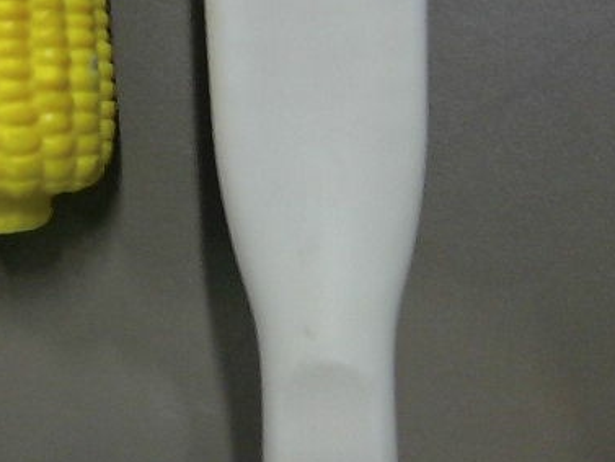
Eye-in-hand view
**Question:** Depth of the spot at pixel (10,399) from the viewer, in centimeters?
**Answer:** roughly 21.3 centimeters

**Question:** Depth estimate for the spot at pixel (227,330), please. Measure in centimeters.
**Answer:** roughly 20.5 centimeters

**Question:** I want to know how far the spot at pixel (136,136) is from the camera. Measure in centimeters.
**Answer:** roughly 19.5 centimeters

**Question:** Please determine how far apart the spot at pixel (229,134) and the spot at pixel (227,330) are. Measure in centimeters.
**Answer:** roughly 9.3 centimeters

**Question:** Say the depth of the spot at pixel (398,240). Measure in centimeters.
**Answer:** roughly 12.6 centimeters

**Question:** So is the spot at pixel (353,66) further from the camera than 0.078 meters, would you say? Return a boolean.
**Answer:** true

